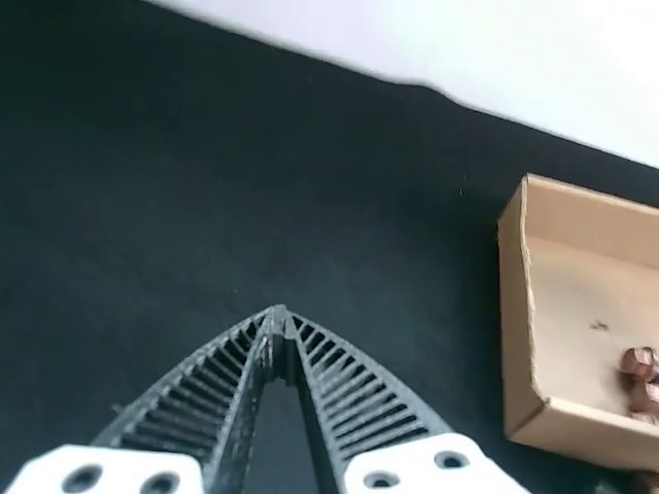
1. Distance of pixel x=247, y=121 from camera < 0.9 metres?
Yep
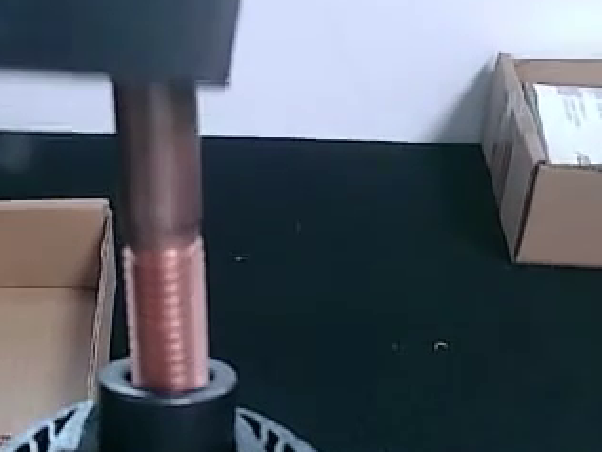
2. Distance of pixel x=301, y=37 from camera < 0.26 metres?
Nope
